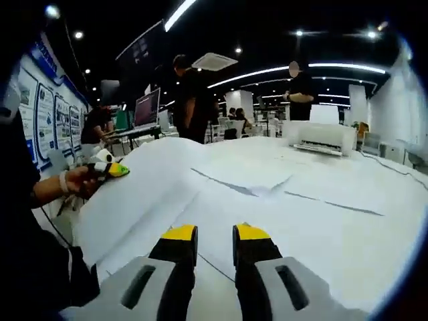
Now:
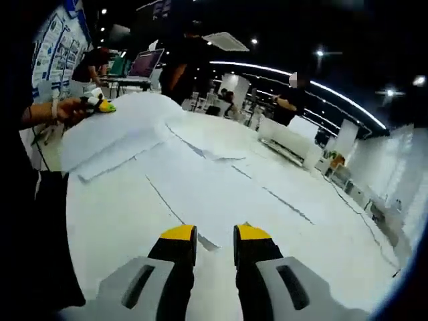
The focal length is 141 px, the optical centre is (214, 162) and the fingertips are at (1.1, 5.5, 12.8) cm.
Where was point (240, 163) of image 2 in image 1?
[290, 184]
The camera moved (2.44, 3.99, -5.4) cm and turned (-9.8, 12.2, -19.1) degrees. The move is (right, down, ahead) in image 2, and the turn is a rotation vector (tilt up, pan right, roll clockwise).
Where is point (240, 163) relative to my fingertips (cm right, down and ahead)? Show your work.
Match in image 1: (290, 184)
Lens distortion: too large to triangulate
Depth ~ 37.5 cm
Right of the camera = (x - centre x) * depth / focal length = (240 - 214) * 37.5 / 141 = 6.9 cm
Down from the camera = (y - centre y) * depth / focal length = (163 - 162) * 37.5 / 141 = 0.3 cm
Offset = (right, down, depth) - fingertips = (6.9, 0.3, 37.5) - (1.1, 5.5, 12.8) = (5.8, -5.2, 24.7) cm
If I closed now, would that point be between the fingertips? no
